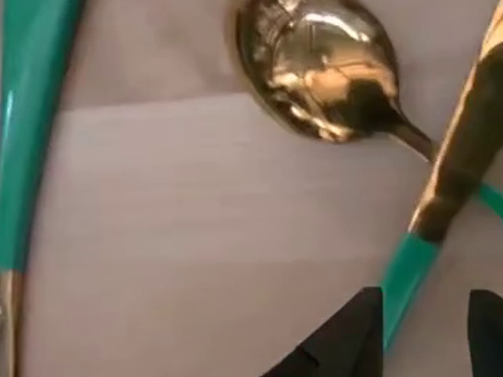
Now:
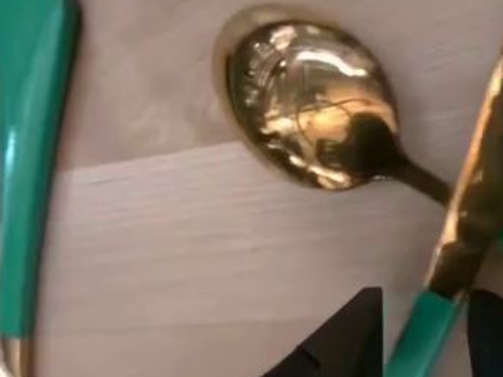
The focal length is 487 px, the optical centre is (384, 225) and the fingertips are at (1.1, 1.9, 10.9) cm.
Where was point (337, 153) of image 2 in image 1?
[339, 109]
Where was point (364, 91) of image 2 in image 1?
[367, 53]
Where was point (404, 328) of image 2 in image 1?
[390, 266]
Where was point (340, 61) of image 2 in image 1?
[345, 25]
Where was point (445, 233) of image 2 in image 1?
[429, 187]
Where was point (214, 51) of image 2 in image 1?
[224, 7]
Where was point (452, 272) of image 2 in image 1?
[433, 222]
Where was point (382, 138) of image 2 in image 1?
[379, 100]
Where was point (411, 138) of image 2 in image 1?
[408, 97]
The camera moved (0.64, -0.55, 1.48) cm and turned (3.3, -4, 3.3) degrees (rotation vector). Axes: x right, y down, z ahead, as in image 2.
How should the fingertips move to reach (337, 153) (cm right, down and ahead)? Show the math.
Same point in image 1: (339, 109)
Lens distortion: small
With the camera's turn undone = (339, 109) rotated by (-3.3, 4, -3.3) degrees = (368, 140)
Shift in x = 368 - 337 = 31 px
Pixels from centre = 368 - 384 = -16 px
Depth = (focal length · move right - pixels from centre · move ahead) / shift = (487 · 0.64 - (-16) · 1.48) / 31 = (311.68 - (-23.68)) / 31 = 335.36 / 31 = 10.8 cm
Right of the camera = (x - centre x) · depth / focal length = (337 - 384) · 10.8 / 487 = -1.0 cm
Down from the camera = (y - centre y) · depth / focal length = (153 - 225) · 10.8 / 487 = -1.6 cm
Offset = (right, down, depth) - fingertips = (-1.0, -1.6, 10.8) - (1.1, 1.9, 10.9) = (-2.1, -3.5, -0.1) cm
Between the fingers? no
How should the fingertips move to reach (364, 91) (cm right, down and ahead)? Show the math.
Same point in image 1: (367, 53)
Lens distortion: small
With the camera's turn undone = (367, 53) rotated by (-3.3, 4, -3.3) degrees = (392, 84)
Shift in x = 392 - 364 = 28 px
Pixels from centre = 392 - 384 = 8 px
Depth = (focal length · move right - pixels from centre · move ahead) / shift = (487 · 0.64 - 8 · 1.48) / 28 = (311.68 - 11.84) / 28 = 299.84 / 28 = 10.7 cm
Right of the camera = (x - centre x) · depth / focal length = (364 - 384) · 10.7 / 487 = -0.4 cm
Down from the camera = (y - centre y) · depth / focal length = (91 - 225) · 10.7 / 487 = -2.9 cm
Offset = (right, down, depth) - fingertips = (-0.4, -2.9, 10.7) - (1.1, 1.9, 10.9) = (-1.5, -4.8, -0.2) cm
Between the fingers? no
